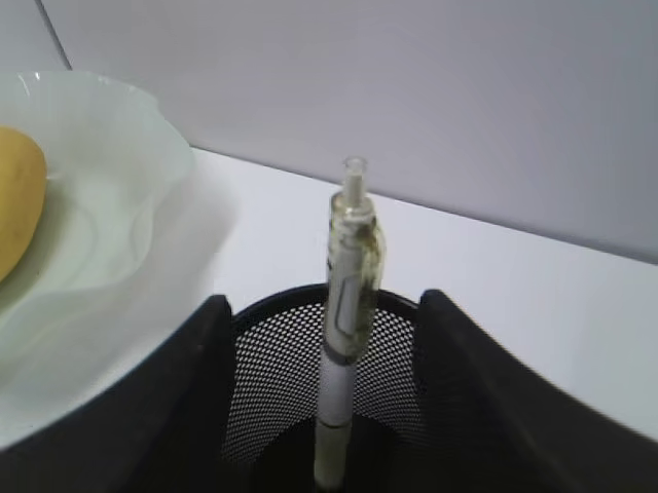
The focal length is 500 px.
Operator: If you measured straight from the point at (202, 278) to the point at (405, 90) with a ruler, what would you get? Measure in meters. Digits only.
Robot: 0.142
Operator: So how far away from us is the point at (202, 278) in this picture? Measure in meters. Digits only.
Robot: 0.264
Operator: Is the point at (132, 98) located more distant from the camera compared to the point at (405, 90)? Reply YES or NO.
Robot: YES
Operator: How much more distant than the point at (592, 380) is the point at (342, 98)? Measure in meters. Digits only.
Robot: 0.047
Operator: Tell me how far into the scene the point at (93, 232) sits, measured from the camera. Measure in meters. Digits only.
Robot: 0.296
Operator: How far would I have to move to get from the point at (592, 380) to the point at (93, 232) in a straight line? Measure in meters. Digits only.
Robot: 0.272
